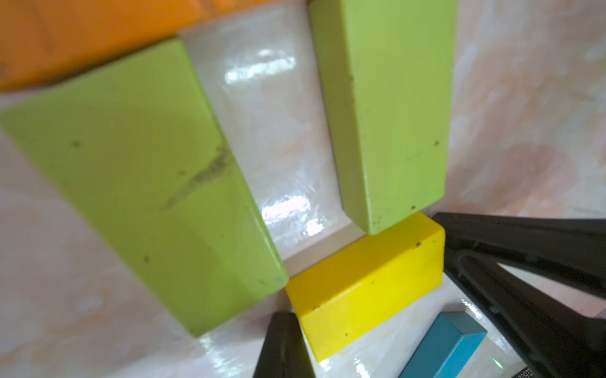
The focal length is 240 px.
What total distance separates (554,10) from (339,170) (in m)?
0.094

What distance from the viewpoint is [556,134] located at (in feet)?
0.401

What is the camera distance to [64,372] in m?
0.065

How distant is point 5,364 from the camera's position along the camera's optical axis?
0.187 feet

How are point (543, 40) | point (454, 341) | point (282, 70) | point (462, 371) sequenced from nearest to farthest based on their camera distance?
point (282, 70)
point (543, 40)
point (454, 341)
point (462, 371)

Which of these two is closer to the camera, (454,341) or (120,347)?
(120,347)

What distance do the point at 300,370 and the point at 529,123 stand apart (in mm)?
129

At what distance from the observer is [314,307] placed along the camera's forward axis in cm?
7.8

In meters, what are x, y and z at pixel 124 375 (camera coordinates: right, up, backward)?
(-0.059, -0.057, -0.074)

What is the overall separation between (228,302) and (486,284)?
81mm

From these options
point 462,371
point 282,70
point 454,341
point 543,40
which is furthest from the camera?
point 462,371

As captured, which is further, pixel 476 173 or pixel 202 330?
pixel 476 173

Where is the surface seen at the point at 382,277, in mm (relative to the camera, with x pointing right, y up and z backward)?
(27, -28, -84)

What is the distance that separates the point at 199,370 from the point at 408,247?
0.087 metres

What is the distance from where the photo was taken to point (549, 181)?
0.453 feet

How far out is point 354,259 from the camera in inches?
3.41

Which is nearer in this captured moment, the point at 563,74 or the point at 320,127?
the point at 320,127

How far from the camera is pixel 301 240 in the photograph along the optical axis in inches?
3.25

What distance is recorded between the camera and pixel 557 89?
0.357 feet

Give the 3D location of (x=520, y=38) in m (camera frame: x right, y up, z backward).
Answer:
(0.075, 0.049, -0.088)

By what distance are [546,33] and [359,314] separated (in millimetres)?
116

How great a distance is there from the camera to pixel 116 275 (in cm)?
6.1

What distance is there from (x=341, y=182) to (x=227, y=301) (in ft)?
0.151
